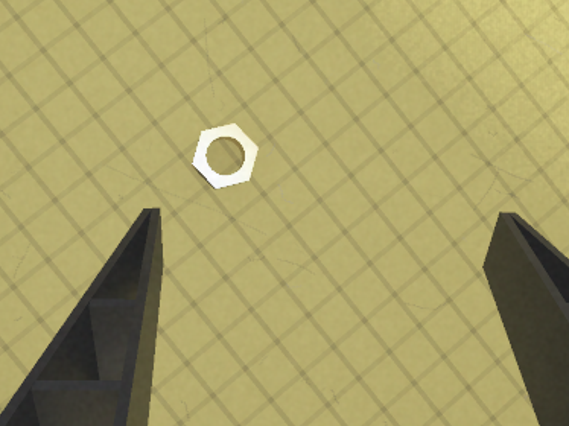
the camera and point 309,200 more than 5.3 inches apart?
yes
Compute the depth of the nut at pixel 239,142 in camera coordinates. (in inches)
approx. 7.5 inches
Checking: how far is point 192,408 from my camera right now? (in inches)
approx. 7.7 inches
How far away from the viewer does point 197,149 sit? (in inches)
approx. 7.4 inches
Are the camera and point 464,104 separated by more than 17 inches?
no
Depth reading at point 15,273? (in inches)
approx. 7.4 inches
